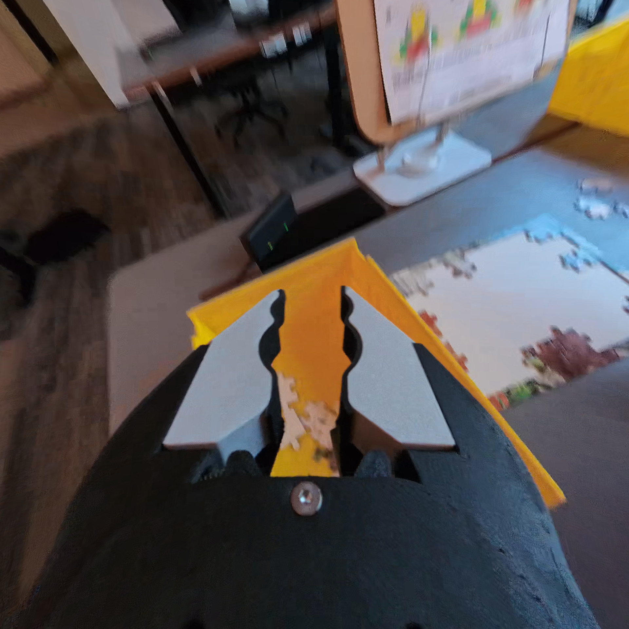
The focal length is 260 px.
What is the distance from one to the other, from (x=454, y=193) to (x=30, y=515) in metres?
1.711

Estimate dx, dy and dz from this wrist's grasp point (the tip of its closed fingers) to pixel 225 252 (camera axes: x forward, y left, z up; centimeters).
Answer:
(34.3, 16.6, 10.2)

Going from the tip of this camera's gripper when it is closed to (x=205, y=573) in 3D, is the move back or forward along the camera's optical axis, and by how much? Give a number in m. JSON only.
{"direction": "back", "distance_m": 0.111}

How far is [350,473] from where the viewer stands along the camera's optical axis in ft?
0.893

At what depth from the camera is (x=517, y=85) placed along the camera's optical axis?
1.218ft

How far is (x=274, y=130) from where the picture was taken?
7.515 ft

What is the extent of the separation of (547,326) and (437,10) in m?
0.402

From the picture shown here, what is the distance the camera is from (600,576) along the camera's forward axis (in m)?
0.214

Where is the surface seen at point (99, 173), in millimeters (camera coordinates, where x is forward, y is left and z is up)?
(2427, 1981, 1297)

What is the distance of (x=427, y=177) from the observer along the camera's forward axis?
50.4 centimetres

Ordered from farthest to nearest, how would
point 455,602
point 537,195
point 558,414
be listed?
point 537,195
point 558,414
point 455,602

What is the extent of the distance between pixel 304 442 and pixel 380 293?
0.189m

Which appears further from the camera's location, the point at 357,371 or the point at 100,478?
the point at 357,371

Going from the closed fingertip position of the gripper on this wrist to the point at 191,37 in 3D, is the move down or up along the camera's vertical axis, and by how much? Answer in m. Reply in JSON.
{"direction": "up", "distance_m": 1.343}

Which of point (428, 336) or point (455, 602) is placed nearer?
point (455, 602)

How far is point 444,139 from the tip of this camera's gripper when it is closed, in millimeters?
573

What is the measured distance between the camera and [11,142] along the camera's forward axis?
3293mm

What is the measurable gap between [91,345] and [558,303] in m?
1.798

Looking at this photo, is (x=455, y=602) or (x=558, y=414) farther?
(x=558, y=414)

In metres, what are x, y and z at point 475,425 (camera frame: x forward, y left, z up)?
(0.067, -0.041, -0.028)

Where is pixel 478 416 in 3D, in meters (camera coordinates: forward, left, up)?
(0.069, -0.043, -0.027)

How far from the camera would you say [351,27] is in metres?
0.302

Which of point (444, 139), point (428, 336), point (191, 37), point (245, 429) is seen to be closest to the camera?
point (245, 429)

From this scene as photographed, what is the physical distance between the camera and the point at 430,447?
6.2cm

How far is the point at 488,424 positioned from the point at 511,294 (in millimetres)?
363

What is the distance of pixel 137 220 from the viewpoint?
1.906 metres

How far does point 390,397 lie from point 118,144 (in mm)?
3779
